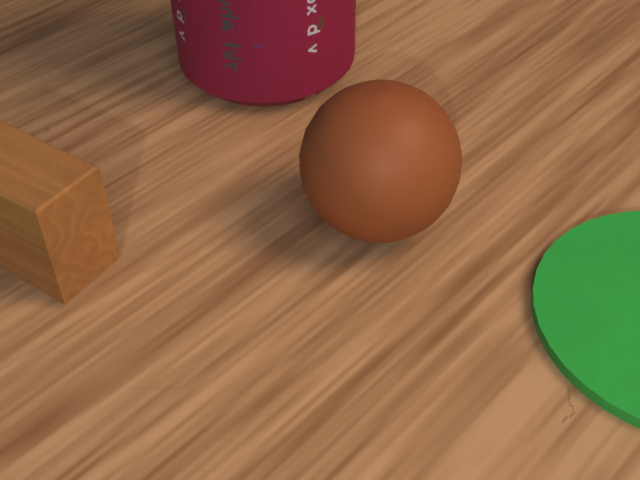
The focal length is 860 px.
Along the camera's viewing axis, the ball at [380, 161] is 26 cm out.
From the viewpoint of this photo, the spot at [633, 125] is 35 cm away.
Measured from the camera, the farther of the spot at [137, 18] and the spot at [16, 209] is the spot at [137, 18].
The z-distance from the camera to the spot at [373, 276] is 29 cm.
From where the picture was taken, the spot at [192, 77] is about 36 cm away.
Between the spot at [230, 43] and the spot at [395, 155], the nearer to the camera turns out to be the spot at [395, 155].
